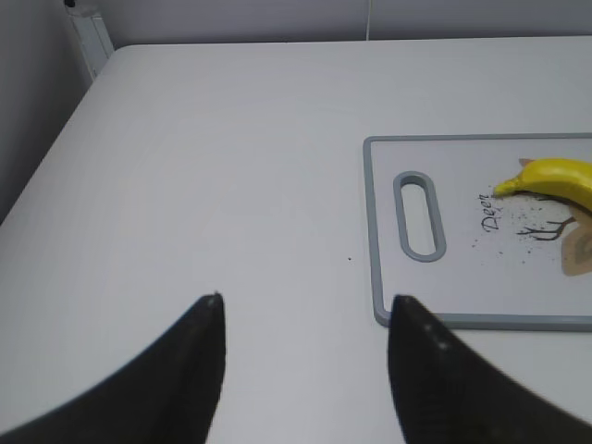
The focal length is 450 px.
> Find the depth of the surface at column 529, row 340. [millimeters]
~354 mm.
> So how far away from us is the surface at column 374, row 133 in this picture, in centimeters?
~53 cm.
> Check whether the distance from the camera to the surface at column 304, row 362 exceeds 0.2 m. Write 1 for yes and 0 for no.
1
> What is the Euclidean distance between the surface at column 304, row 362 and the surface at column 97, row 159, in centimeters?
~35 cm.
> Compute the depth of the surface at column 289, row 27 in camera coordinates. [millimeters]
~692 mm.
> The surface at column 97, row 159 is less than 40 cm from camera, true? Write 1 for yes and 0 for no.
0
